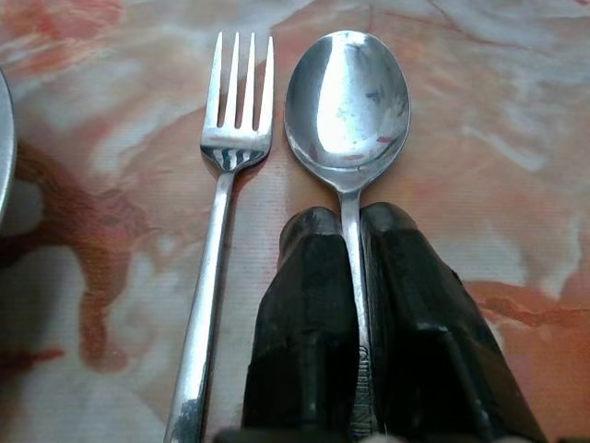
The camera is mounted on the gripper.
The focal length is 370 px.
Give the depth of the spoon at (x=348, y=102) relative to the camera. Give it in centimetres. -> 12.5 centimetres
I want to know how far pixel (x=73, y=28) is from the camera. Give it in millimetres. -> 154 millimetres
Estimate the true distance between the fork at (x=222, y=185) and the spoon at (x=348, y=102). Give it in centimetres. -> 5.1 centimetres
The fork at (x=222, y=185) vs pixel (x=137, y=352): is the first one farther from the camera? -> yes
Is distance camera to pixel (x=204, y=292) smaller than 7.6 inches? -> yes
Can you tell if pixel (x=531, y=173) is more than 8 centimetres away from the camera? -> yes
